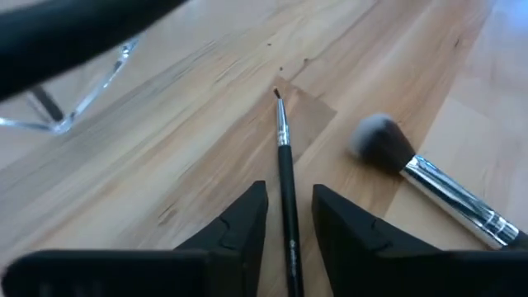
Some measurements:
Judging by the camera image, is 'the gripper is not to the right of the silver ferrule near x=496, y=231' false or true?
true

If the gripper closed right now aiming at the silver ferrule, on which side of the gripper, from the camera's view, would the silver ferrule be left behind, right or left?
right

